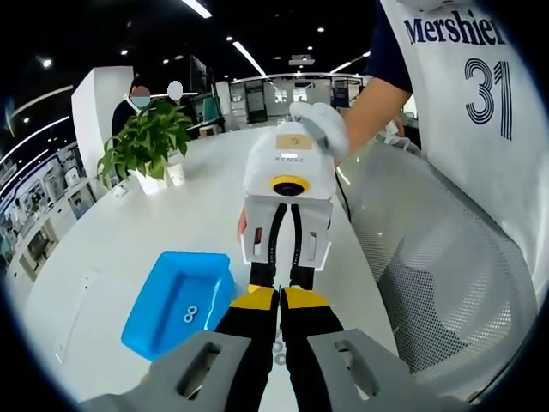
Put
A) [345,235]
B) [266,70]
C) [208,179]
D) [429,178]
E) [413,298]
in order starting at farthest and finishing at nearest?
[266,70] > [208,179] > [345,235] > [429,178] > [413,298]

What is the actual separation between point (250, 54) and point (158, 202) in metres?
4.96

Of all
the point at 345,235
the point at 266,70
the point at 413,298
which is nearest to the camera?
the point at 413,298

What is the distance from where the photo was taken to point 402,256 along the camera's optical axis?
0.23 metres

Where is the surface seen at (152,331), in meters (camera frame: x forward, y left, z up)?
(0.164, 0.176, -0.173)

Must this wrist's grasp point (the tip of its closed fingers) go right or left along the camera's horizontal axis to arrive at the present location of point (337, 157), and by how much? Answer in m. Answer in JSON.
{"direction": "right", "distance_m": 0.046}

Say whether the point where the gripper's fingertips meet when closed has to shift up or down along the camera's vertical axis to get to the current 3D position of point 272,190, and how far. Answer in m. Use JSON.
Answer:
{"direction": "up", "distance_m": 0.072}

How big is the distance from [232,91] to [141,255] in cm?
597.2

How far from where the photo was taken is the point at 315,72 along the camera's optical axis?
4.39 m

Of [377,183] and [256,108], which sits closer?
[377,183]

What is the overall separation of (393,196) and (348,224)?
0.348ft

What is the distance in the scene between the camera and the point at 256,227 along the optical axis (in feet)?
0.57

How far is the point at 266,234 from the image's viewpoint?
0.562ft

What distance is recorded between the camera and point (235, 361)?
0.135 feet

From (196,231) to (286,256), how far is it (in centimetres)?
21.0

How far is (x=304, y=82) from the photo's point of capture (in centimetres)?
456.1

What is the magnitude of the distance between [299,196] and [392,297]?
0.22 metres

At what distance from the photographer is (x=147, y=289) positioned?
0.617 feet

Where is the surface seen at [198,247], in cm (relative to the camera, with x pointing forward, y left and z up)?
(32.5, 15.3, -7.6)

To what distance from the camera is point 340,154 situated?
0.14 metres

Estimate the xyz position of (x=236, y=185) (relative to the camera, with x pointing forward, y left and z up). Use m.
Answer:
(0.542, 0.125, 0.069)

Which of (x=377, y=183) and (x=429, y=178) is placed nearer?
(x=429, y=178)

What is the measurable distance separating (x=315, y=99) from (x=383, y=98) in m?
5.58

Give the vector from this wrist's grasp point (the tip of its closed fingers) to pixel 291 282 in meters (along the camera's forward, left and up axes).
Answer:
(0.039, -0.009, -0.009)

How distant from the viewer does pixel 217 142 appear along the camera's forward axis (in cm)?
127.0

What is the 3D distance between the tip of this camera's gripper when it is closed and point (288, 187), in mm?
75

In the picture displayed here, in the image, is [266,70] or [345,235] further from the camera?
[266,70]
